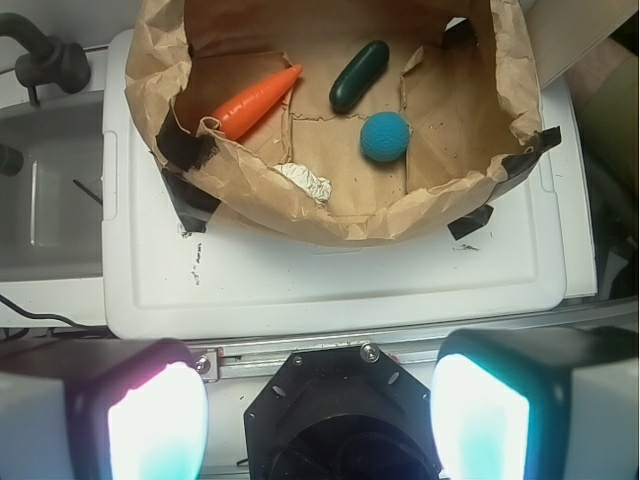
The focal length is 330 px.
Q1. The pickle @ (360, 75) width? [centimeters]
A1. Approximately 2.7 cm

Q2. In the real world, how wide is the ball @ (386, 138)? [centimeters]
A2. Approximately 4.0 cm

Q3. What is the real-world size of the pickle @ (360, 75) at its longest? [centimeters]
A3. Approximately 7.5 cm

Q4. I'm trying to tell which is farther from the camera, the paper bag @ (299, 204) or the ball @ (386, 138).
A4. The ball

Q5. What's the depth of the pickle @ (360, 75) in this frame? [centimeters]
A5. Approximately 28.0 cm

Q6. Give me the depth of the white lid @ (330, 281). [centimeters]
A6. Approximately 28.4 cm

